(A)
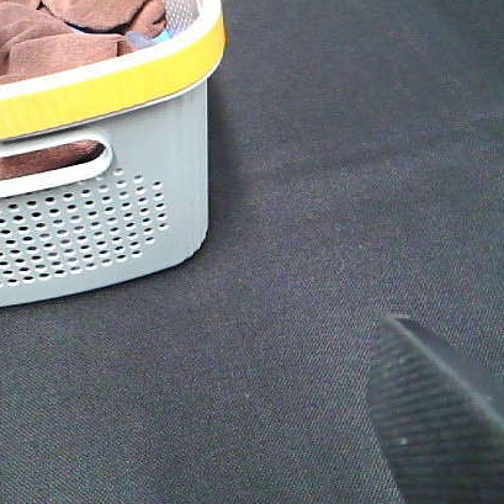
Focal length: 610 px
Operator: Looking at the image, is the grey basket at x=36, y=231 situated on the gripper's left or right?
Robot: My answer: left.
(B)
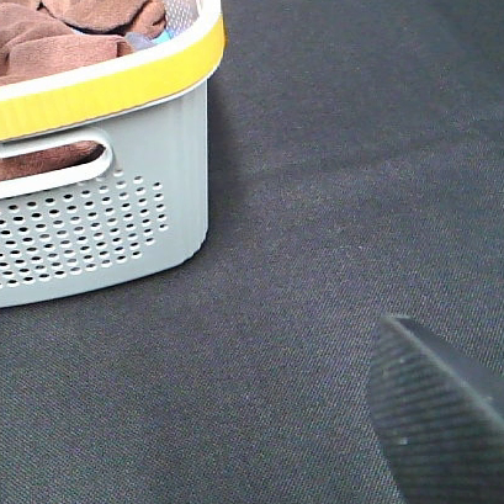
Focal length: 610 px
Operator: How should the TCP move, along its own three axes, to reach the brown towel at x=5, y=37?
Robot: 13.4cm left, 2.3cm up and 39.9cm forward to reach the brown towel at x=5, y=37.
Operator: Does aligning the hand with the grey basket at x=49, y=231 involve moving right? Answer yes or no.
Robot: no
